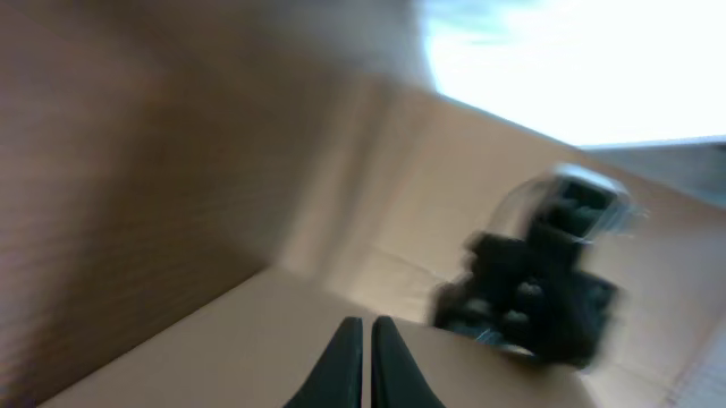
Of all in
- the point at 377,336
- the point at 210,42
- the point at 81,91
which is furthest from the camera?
the point at 210,42

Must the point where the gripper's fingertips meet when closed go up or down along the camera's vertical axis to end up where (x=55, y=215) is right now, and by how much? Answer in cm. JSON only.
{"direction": "up", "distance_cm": 3.0}

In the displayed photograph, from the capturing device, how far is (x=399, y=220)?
0.959 metres

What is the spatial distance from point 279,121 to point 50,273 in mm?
136

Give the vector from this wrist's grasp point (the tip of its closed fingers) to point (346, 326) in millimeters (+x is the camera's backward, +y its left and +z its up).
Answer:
(11, 3, 6)

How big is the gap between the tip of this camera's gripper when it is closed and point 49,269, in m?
0.102

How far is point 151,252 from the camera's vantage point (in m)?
0.157

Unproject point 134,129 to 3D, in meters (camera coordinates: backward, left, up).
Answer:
(-0.125, 0.079, 0.026)

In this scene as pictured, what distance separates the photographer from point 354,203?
0.546m

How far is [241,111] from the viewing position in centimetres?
17.9

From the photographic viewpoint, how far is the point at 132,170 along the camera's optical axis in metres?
0.130

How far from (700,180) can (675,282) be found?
0.237 metres

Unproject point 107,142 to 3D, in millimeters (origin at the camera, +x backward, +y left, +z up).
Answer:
(-117, 83, 20)

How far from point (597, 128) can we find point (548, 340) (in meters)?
0.653

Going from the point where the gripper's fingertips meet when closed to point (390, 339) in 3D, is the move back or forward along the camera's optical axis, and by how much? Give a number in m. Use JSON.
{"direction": "back", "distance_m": 0.018}

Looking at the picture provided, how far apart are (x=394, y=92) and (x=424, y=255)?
55.6 centimetres

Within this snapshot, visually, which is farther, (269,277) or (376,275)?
(376,275)

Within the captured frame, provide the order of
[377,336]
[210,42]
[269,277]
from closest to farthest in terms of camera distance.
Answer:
[377,336], [210,42], [269,277]

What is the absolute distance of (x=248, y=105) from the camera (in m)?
0.185

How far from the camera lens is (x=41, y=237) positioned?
0.356 ft

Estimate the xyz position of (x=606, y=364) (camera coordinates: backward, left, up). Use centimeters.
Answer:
(-88.1, -58.2, -38.7)

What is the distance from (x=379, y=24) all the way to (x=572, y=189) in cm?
21.1

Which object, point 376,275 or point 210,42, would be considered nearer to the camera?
point 210,42

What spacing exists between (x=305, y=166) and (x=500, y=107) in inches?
26.27

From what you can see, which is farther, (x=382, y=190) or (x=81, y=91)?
(x=382, y=190)

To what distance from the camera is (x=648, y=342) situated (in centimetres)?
85.8

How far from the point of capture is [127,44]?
0.361 ft
